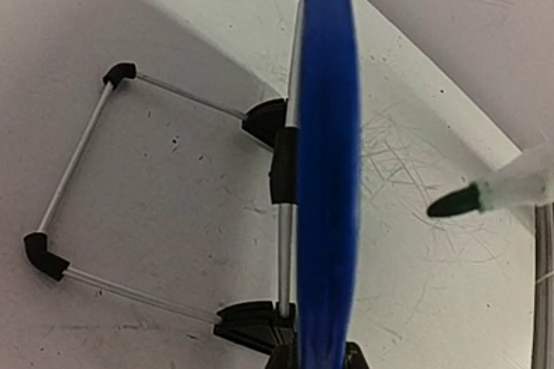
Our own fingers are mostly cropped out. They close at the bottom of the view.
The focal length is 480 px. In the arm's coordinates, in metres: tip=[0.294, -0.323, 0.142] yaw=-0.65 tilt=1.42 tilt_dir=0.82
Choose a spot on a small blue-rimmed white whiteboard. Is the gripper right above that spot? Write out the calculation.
Small blue-rimmed white whiteboard: pixel (327, 140)
Spot straight below the gripper: (322, 357)
Offset right in the picture ~ -0.038 m
Offset up in the picture ~ -0.008 m, ignoring height (the point only appears above the landing spot because of the viewpoint)
Picture right, in the arm's axes = (cos(yaw), sin(yaw)) = (cos(-0.65), sin(-0.65)) = (0.796, -0.605)
Picture up, in the arm's axes = (-sin(yaw), cos(yaw)) = (0.605, 0.796)
Move = offset right * picture right + offset up * picture up = -0.038 * (0.796, -0.605) + (-0.008) * (0.605, 0.796) = (-0.035, 0.017) m
Goal = tip + move = (0.294, -0.323) + (-0.035, 0.017) = (0.259, -0.306) m
Length of the move = sqrt((-0.035)**2 + 0.017**2) = 0.039 m
Lined up (within 0.02 m)? 0.039 >= 0.02, so no
